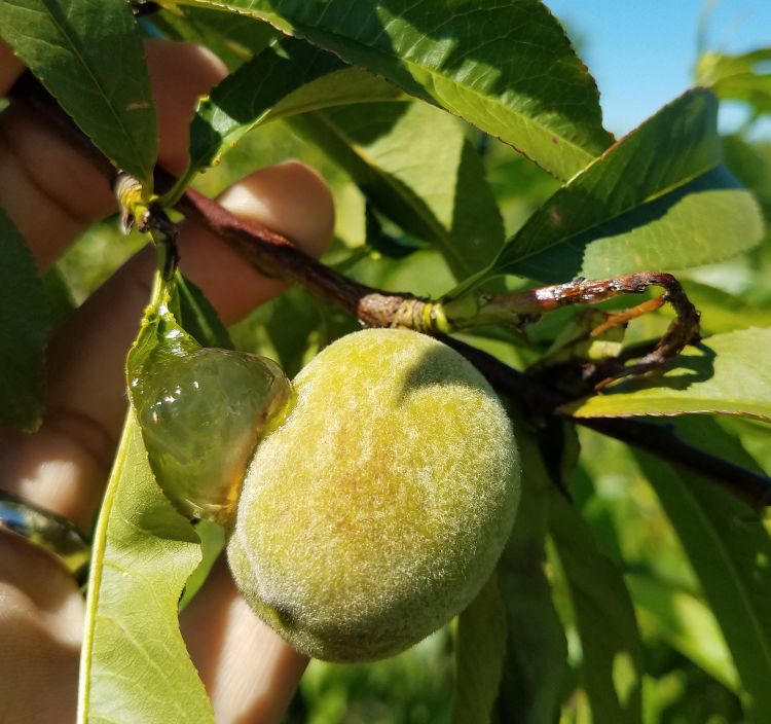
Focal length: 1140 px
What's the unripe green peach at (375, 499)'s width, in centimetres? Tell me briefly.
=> I'd put it at 3.3 cm.
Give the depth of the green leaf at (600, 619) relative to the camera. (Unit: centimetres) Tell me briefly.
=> The depth is 18.1 cm.
